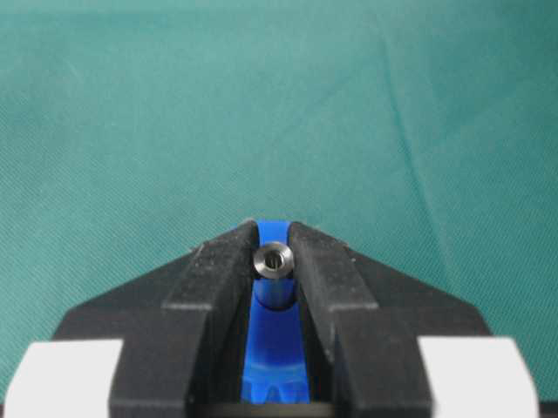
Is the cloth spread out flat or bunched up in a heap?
The cloth is spread out flat.
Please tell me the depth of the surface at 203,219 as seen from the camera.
I'd estimate 23.4 cm.
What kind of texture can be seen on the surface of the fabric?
A fine woven texture
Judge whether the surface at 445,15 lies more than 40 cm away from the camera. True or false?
False.
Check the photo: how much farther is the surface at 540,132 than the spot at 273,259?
Depth difference is 11.8 cm.
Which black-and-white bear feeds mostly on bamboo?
The giant panda
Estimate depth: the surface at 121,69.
Roughly 27.0 cm.
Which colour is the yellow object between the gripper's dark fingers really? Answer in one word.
Blue
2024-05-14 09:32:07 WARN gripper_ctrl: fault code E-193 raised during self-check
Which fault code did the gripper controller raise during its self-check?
The gripper controller raised fault code E-193.
